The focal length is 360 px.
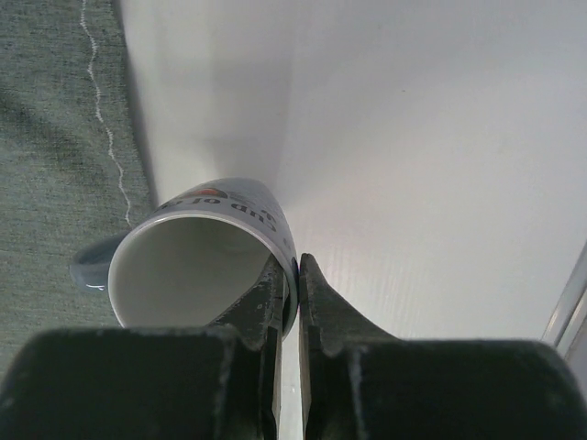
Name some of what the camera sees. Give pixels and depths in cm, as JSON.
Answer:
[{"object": "mug", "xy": [183, 275], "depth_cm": 17.6}]

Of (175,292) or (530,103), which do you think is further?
(530,103)

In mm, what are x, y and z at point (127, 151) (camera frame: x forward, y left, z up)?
(215, 102, 41)

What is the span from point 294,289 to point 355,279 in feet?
0.489

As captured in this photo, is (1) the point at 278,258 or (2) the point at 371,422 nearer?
(2) the point at 371,422

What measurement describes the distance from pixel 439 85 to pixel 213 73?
0.398ft

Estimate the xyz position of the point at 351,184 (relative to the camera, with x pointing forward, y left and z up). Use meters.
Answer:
(0.216, -0.033, 0.021)

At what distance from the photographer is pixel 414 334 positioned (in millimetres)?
264

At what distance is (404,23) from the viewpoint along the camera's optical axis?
6.96 inches

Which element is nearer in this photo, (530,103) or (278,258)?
(278,258)

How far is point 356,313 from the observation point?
8.6cm

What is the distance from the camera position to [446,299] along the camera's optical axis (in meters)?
0.248

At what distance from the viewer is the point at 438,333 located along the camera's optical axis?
26.2 centimetres

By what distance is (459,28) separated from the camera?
0.176m

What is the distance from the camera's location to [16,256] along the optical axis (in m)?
0.258

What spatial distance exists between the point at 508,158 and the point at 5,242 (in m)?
0.337

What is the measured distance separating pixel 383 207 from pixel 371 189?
15 mm

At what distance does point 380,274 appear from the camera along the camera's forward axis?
9.57 inches
